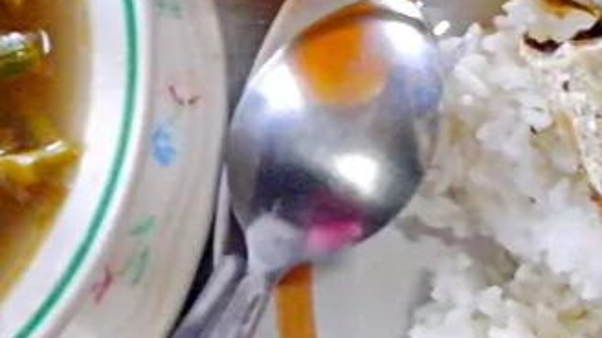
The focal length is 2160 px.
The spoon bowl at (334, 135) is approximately 1.6 inches in width.
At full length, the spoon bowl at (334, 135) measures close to 2.6 inches.
